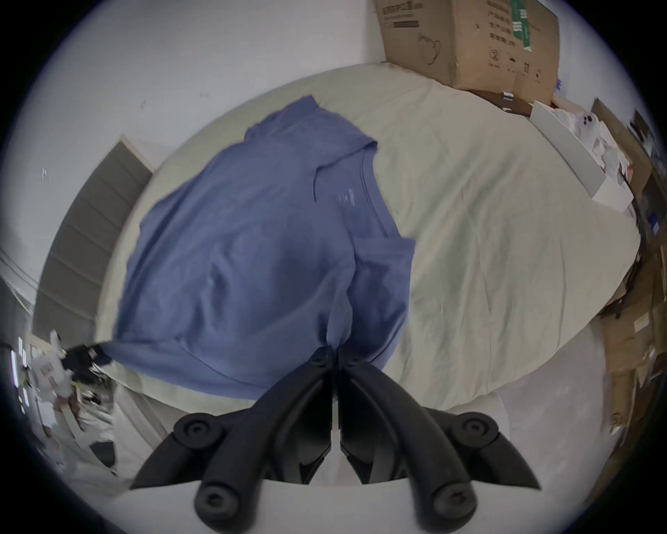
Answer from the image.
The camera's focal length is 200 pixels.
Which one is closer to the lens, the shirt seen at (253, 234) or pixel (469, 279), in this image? Pixel (469, 279)
